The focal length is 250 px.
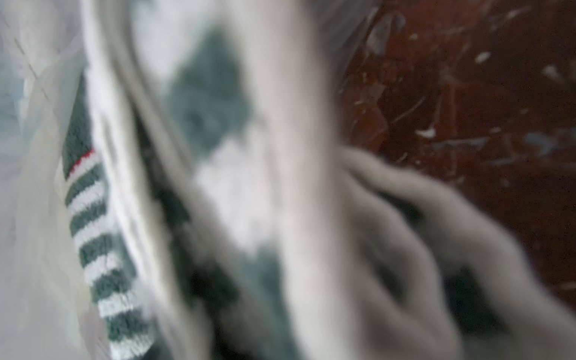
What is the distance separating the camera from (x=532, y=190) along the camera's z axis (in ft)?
0.232

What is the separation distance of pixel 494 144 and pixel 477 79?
0.65 inches

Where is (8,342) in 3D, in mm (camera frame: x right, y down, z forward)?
(-589, 320, 474)

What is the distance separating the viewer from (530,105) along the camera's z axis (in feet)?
0.223

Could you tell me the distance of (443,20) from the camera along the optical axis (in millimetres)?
74

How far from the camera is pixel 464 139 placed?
0.251 ft

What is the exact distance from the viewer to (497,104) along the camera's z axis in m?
0.071

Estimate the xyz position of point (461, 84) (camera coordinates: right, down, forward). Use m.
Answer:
(0.047, -0.024, 0.075)

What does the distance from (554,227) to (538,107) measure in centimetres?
2.8

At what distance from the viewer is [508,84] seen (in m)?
0.070

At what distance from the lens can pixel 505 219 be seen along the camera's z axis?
2.93 inches

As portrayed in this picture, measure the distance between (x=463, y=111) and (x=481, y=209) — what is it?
26mm

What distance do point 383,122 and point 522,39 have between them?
3.5 cm

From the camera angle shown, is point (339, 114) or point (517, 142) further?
point (339, 114)

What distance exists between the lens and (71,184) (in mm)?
112

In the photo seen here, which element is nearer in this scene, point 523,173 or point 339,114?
point 523,173

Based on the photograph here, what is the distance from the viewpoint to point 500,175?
74 mm

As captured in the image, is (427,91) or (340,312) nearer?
(340,312)

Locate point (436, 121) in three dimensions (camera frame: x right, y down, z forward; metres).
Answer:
(0.043, -0.016, 0.080)
